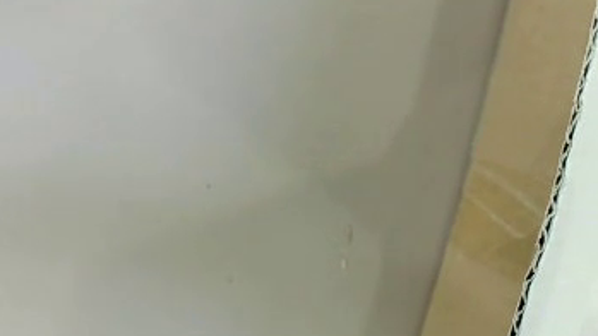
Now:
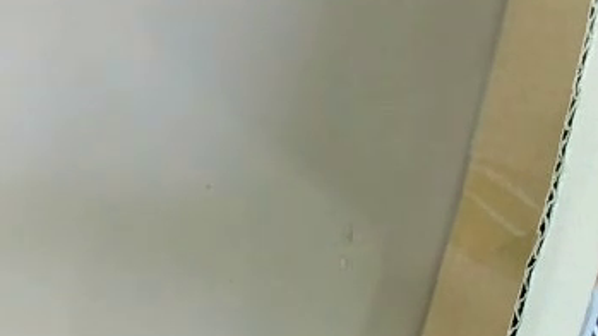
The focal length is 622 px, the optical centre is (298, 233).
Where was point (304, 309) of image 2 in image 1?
[302, 310]
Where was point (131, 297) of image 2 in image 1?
[129, 298]
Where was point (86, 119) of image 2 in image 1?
[85, 119]
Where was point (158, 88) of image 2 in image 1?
[157, 88]
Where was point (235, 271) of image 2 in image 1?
[234, 272]
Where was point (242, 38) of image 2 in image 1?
[241, 38]
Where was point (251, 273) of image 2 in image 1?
[249, 274]
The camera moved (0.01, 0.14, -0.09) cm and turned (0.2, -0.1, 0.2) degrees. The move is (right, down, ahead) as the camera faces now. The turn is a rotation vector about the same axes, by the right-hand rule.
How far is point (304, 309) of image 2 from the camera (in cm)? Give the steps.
Same point in image 1: (302, 310)
Lens distortion: small
Without the rotation = (302, 310) rotated by (-0.2, 0.1, -0.2) degrees = (303, 312)
Disparity in y = 312 - 309 = 3 px, too small to triangulate
Depth ≈ 30.1 cm
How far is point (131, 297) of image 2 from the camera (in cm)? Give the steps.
Same point in image 1: (129, 298)
Lens distortion: small
Without the rotation = (129, 298) rotated by (-0.2, 0.1, -0.2) degrees = (130, 301)
Disparity in y = 301 - 297 = 4 px, too small to triangulate
Depth ≈ 27.4 cm
